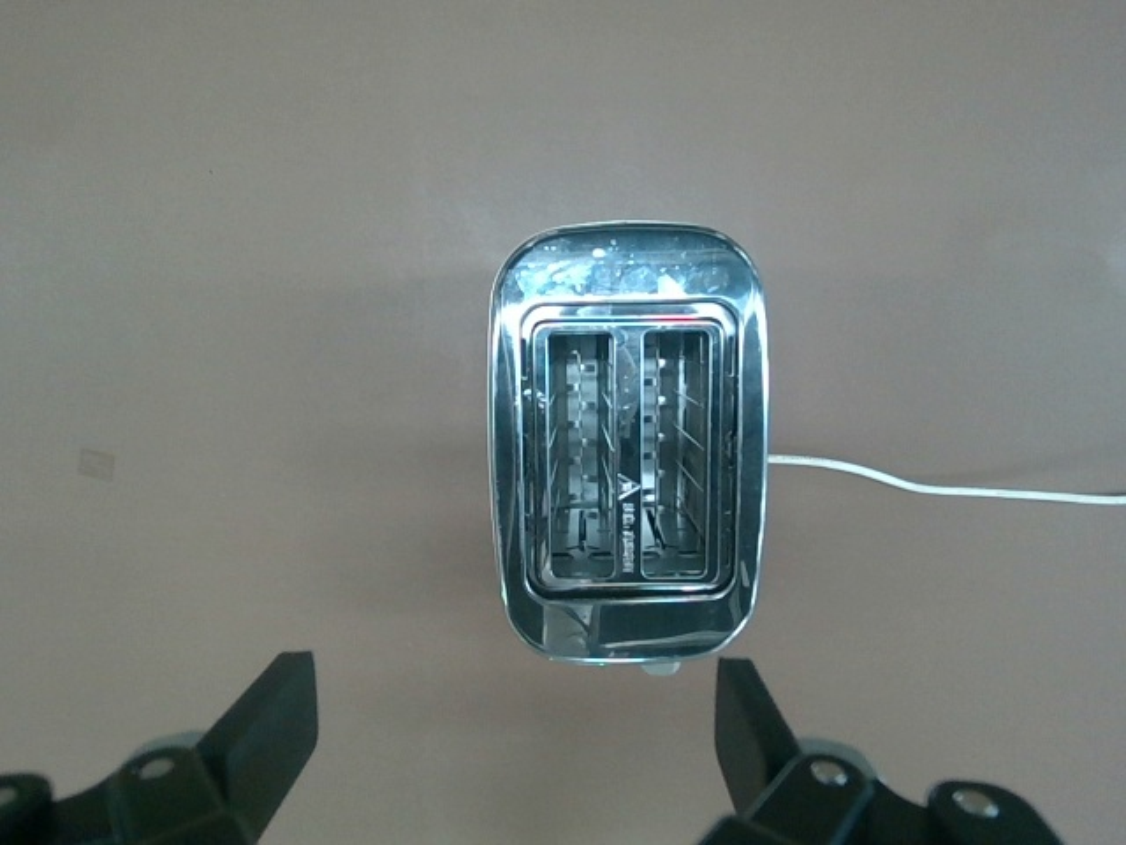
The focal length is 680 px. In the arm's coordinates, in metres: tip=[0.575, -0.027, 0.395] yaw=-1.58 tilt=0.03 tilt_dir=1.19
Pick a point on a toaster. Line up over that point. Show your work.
Toaster: at (627, 469)
Going straight down, the gripper lands at: (554, 487)
Gap right in the picture ≈ 0.041 m
Gap up in the picture ≈ 0.011 m
Picture right, in the arm's axes = (cos(yaw), sin(yaw)) = (cos(-1.58), sin(-1.58)) = (-0.009, -1.000)
Picture up, in the arm's axes = (-sin(yaw), cos(yaw)) = (1.000, -0.009)
Move = gap right × picture right + gap up × picture up = 0.041 × (-0.009, -1.000) + 0.011 × (1.000, -0.009) = (0.011, -0.041) m
Goal = tip + move = (0.575, -0.027) + (0.011, -0.041) = (0.586, -0.068) m
Distance to move = √(0.011² + (-0.041)²) = 0.042 m
Lined up before the move (within 0.02 m)? 0.042 ≥ 0.02, so no
